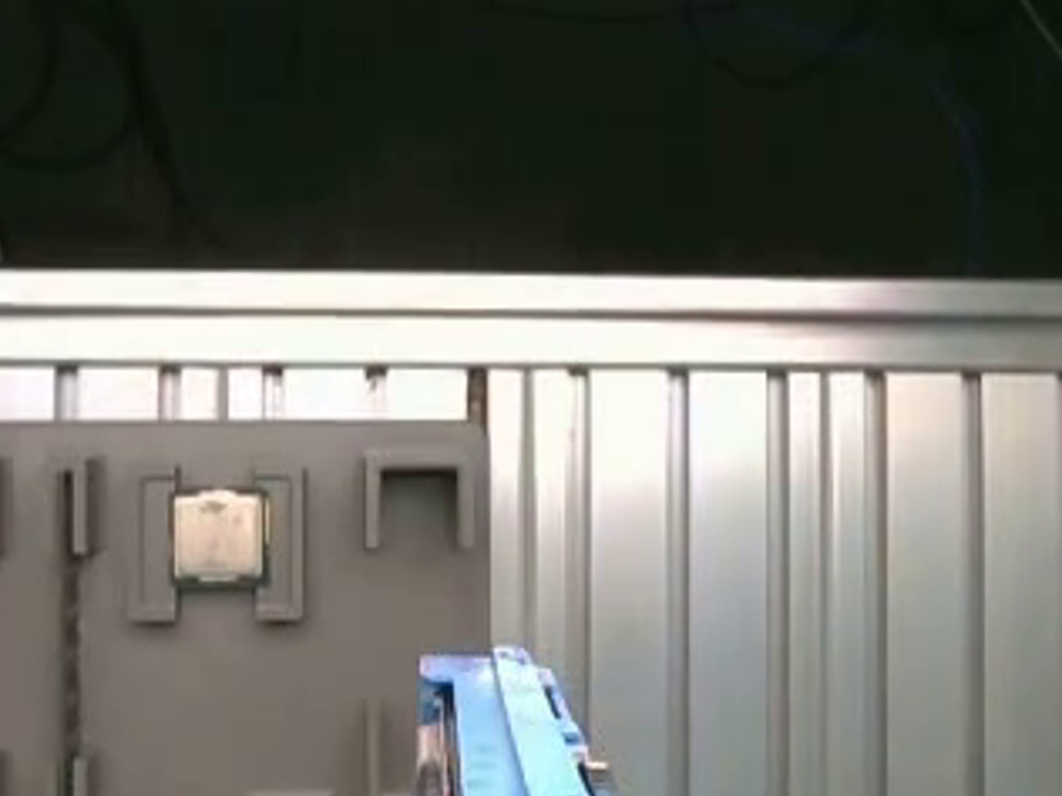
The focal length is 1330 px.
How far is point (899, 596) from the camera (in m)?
0.529
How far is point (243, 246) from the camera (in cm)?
133.8
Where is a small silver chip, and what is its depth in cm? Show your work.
Location: (223, 528)
Opposite edges: (173, 539), (267, 539)
Span in the image = 267 - 173 = 94 px
True span ≈ 3.5 cm
Distance = focal length · true span / span in the image = 1330 · 3.5 / 94 = 49.5 cm
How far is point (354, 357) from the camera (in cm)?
51.9
